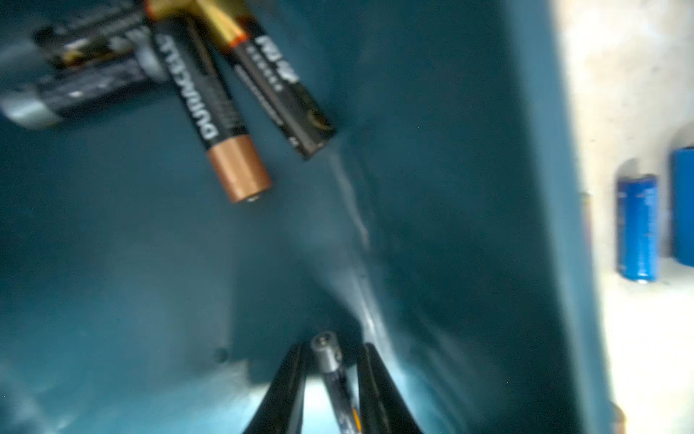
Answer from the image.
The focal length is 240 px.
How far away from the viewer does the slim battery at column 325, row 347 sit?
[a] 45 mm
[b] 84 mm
[b] 84 mm

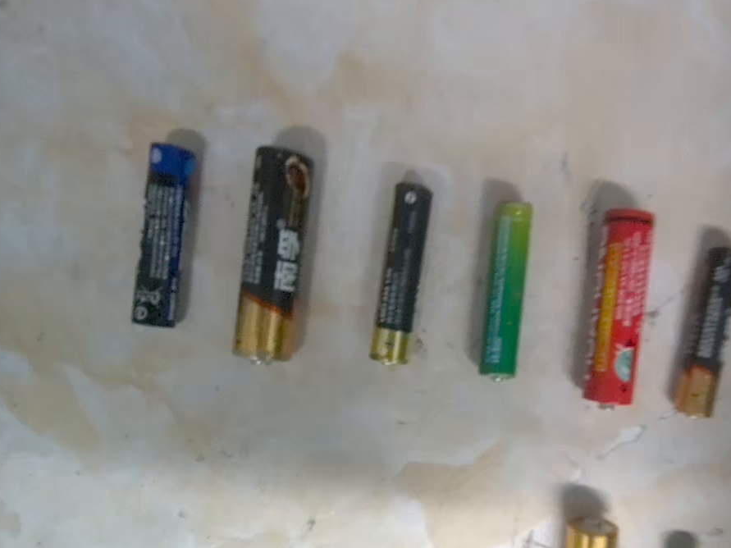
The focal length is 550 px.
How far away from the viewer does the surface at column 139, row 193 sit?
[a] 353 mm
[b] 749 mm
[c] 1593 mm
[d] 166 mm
[d] 166 mm

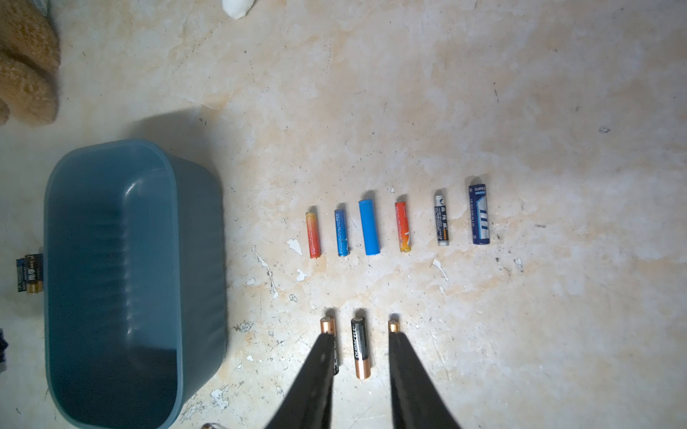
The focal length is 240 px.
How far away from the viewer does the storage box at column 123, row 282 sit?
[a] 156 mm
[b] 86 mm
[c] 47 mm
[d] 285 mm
[d] 285 mm

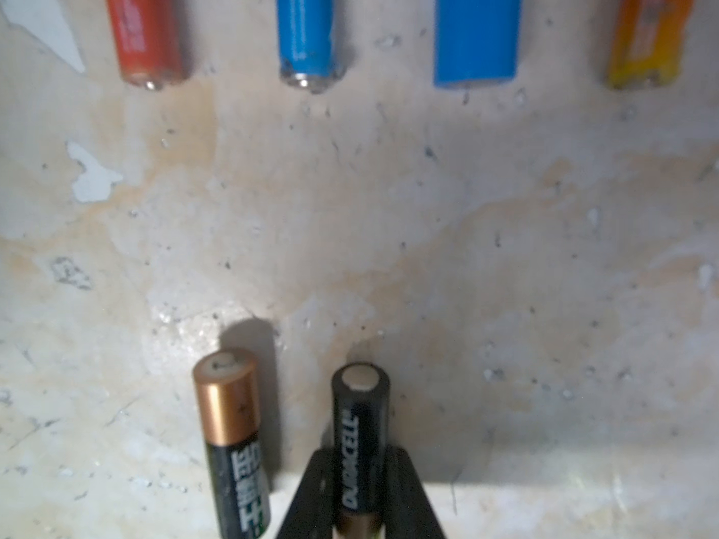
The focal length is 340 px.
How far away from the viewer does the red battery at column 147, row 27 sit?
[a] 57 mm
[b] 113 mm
[a] 57 mm

